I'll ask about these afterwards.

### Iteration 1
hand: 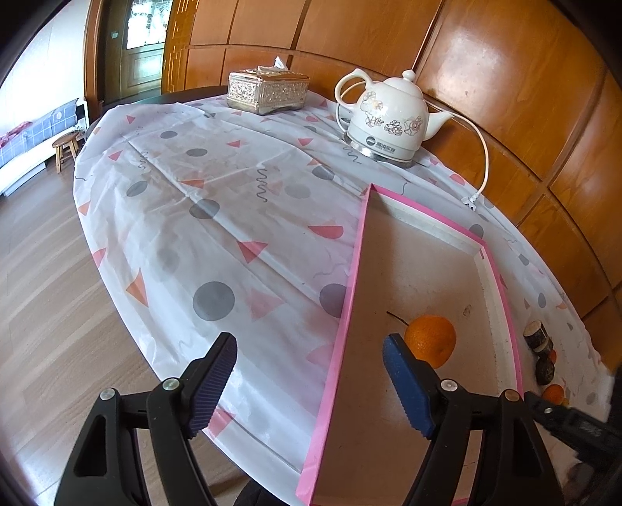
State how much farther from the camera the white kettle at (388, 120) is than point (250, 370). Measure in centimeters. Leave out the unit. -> 20
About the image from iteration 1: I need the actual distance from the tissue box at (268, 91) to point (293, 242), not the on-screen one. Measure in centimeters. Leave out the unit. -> 41

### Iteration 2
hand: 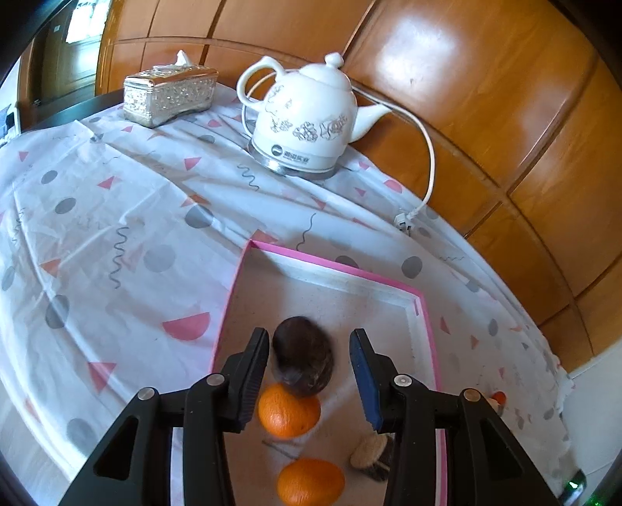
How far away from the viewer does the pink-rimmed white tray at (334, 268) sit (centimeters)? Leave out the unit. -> 22
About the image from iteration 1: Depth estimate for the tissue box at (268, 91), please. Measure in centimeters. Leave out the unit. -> 40
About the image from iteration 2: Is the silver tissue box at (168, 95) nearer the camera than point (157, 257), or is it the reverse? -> point (157, 257)

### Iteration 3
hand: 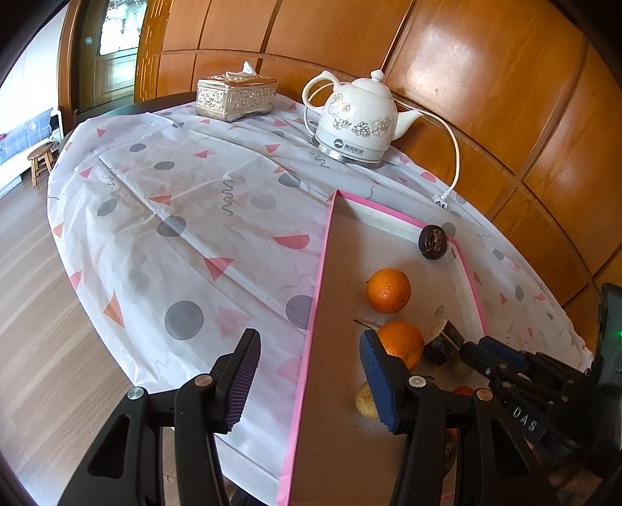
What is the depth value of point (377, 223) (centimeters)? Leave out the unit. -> 29
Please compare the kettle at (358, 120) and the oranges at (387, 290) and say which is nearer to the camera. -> oranges
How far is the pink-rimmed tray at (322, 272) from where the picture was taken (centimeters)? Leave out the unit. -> 18
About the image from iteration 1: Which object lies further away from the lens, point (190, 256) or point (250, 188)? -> point (250, 188)
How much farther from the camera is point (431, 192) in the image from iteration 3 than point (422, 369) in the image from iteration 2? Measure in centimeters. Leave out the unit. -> 24
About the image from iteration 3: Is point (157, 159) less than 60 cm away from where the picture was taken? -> Yes
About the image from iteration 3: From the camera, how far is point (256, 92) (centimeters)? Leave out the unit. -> 42
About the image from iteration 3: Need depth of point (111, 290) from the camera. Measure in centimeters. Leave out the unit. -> 16
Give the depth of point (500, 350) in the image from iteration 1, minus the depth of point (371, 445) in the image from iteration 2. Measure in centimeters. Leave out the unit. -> 5
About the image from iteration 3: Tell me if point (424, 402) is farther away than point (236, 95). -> No
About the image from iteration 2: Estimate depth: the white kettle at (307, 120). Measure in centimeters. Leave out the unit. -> 27
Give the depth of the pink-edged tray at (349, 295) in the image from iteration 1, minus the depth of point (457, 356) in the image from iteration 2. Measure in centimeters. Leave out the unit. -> -10
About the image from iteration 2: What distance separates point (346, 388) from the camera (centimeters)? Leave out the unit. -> 18
